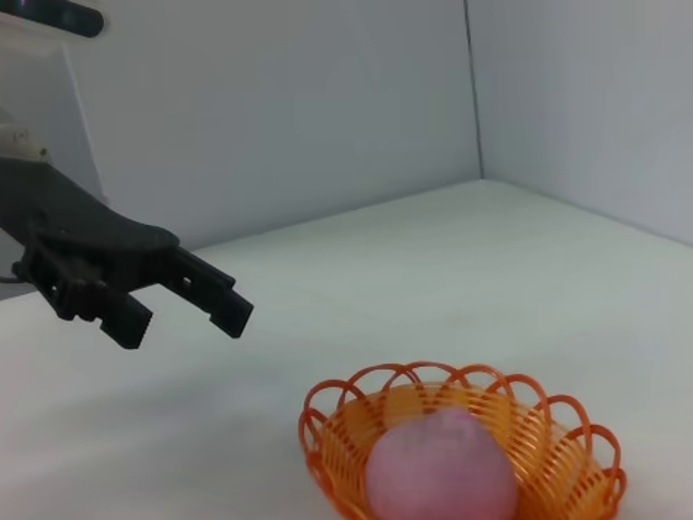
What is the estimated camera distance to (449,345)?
62.2cm

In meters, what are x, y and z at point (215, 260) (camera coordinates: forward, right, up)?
(0.887, -0.131, -0.001)

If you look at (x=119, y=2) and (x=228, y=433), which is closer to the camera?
(x=228, y=433)

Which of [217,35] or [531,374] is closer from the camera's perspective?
[531,374]

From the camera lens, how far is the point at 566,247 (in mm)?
767

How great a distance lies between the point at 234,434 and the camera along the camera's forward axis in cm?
55.5

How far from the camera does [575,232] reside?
31.46 inches

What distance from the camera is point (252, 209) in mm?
927

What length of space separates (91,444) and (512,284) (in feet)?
1.12

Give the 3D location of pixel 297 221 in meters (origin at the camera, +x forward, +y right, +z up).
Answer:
(0.953, -0.053, 0.042)

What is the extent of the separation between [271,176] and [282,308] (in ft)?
0.74

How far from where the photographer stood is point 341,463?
0.46 meters

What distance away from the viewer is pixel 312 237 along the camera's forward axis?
2.996 ft

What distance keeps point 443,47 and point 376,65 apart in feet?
0.26

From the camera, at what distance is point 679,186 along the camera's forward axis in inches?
28.49

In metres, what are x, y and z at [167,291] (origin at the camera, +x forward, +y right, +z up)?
(0.823, -0.166, -0.029)

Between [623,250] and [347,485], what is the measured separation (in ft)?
1.30

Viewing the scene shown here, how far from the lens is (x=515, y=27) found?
34.72 inches

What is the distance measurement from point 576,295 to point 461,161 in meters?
0.36

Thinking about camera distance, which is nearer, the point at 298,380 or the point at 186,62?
the point at 298,380

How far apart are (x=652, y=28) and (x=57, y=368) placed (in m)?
0.54
